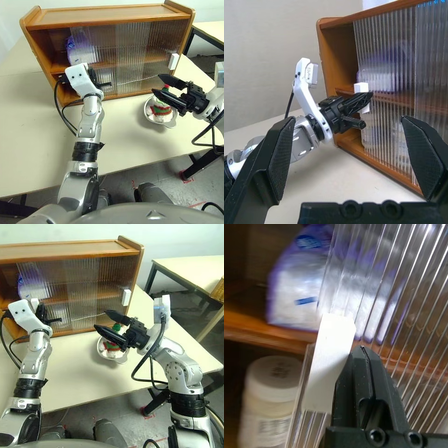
Give me the range from the camera to the door handle at (328,359). Use meters. Answer in JSON.
=> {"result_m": 0.097}
Tell me how far into the scene point (320,397) sits, measured from the camera. Use meters. Answer in JSON.
=> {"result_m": 0.103}
Using depth, how far is point (320,397) from the door handle at (328,359) (meters)? Answer in JSON.
=> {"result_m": 0.024}
What is the depth value of point (357,381) (meters)? Answer in JSON.
=> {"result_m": 0.071}
